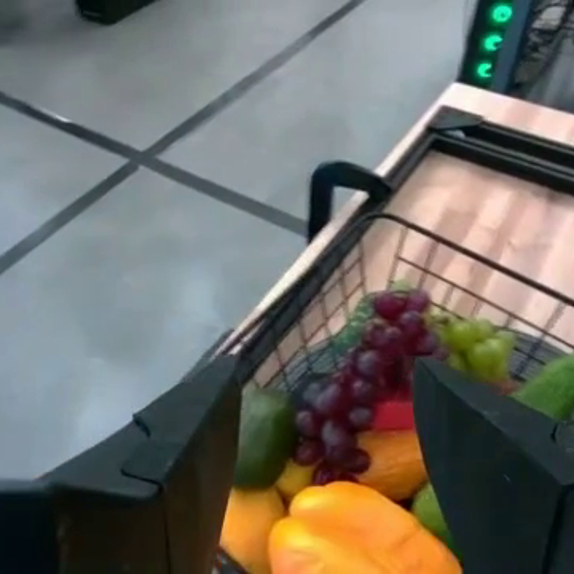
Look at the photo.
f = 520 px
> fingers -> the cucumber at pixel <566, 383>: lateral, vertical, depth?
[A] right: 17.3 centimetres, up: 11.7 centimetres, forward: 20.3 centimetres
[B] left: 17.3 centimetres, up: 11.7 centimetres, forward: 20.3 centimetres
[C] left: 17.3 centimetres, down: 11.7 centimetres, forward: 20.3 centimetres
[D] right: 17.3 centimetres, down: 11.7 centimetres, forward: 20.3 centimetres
[D] right: 17.3 centimetres, down: 11.7 centimetres, forward: 20.3 centimetres
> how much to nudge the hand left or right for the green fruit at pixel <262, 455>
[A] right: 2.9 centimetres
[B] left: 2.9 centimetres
[B] left: 2.9 centimetres
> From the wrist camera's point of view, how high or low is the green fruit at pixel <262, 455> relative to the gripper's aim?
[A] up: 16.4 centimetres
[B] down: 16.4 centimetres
[B] down: 16.4 centimetres
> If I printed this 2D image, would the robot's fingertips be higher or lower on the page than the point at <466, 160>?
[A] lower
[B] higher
[A] lower
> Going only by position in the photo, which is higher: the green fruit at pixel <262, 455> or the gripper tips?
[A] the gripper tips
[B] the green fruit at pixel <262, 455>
[A] the gripper tips
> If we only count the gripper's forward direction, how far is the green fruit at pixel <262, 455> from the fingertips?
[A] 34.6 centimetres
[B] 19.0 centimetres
[B] 19.0 centimetres
